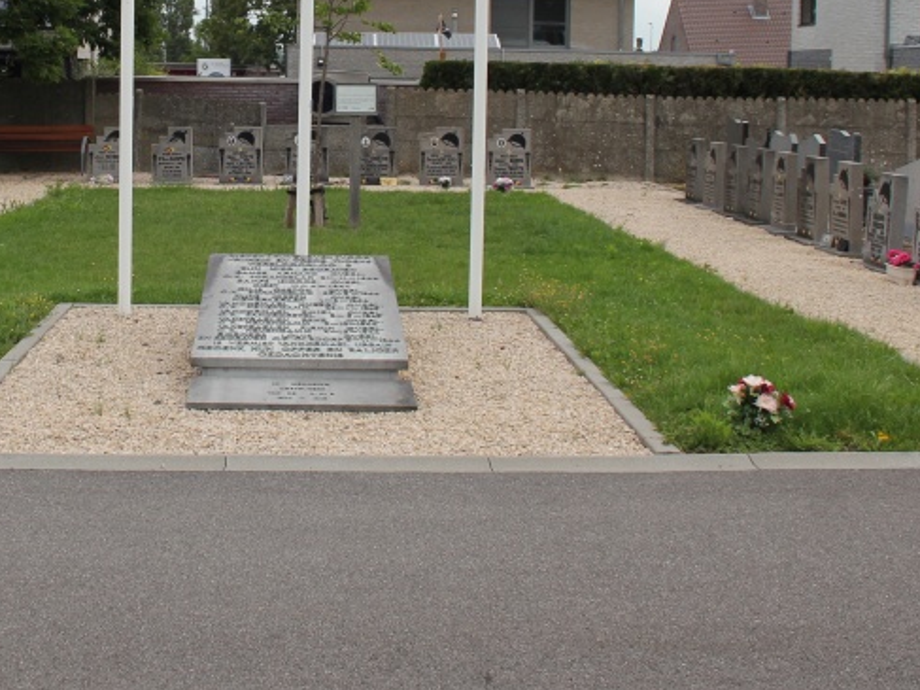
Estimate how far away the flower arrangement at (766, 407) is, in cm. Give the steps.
Edges: (728, 403), (795, 403)
True size: about 32.8 cm
Size in pixels = 795 - 728 = 67 px
Focal length: about 1500 px
Depth = focal length * true size / size in pixels = 1500 * 32.8 / 67 = 734.3 cm
